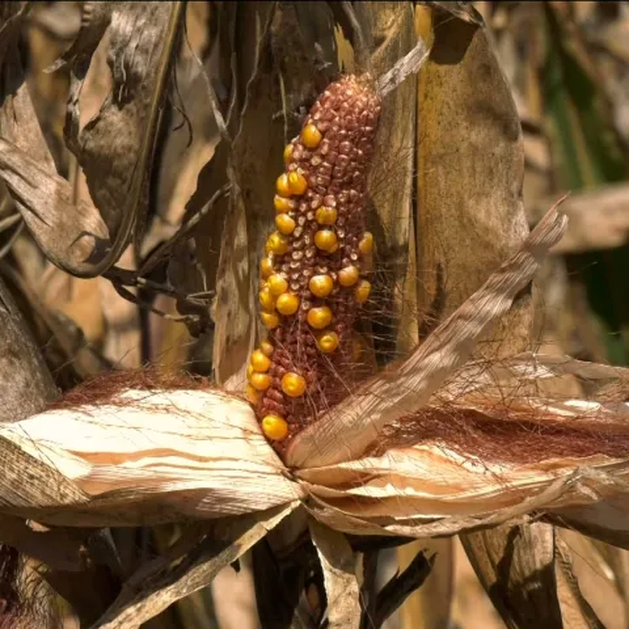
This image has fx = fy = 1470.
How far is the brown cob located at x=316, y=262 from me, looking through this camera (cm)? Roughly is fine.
About 65cm.

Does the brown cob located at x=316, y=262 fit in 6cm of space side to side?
Yes.

